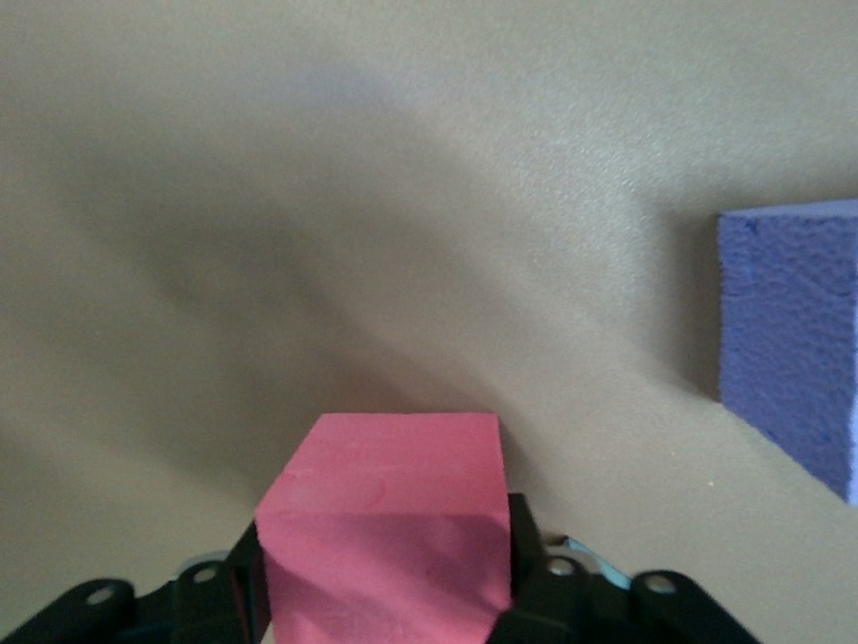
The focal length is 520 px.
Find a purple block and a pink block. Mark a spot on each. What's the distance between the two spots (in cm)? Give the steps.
Purple block: pixel (787, 255), depth ≈ 12.0 cm
Pink block: pixel (382, 522), depth ≈ 11.9 cm
Offset in the image plane ≈ 11.3 cm
Depth offset = 12.0 − 11.9 = 0.1 cm
Total distance = √(offset in the image plane² + depth offset²) = √(11.3² + 0.1²) = 11.3 cm
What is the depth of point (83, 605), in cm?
9.9
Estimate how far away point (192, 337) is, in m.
0.17
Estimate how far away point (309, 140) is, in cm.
15.7
